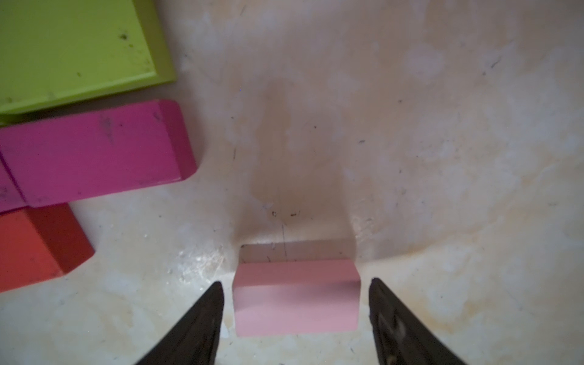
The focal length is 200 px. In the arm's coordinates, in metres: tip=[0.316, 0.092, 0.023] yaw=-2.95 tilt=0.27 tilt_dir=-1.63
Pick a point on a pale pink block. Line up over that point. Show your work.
Pale pink block: at (301, 297)
Going straight down, the gripper lands at: (294, 296)
Gap right in the image ≈ 0.003 m
Gap up in the image ≈ -0.001 m
Image right, in the arm's axes = (cos(yaw), sin(yaw)) = (cos(-2.95), sin(-2.95)) = (-0.982, -0.190)
Image up, in the arm's axes = (-sin(yaw), cos(yaw)) = (0.190, -0.982)
Move = gap right × image right + gap up × image up = 0.003 × (-0.982, -0.190) + (-0.001) × (0.190, -0.982) = (-0.003, 0.000) m
Target = tip + move = (0.316, 0.092) + (-0.003, 0.000) = (0.313, 0.092) m
Distance to move = √((-0.003)² + 0.000²) = 0.003 m
Lined up before the move (within 0.02 m)? 0.003 < 0.02, so yes
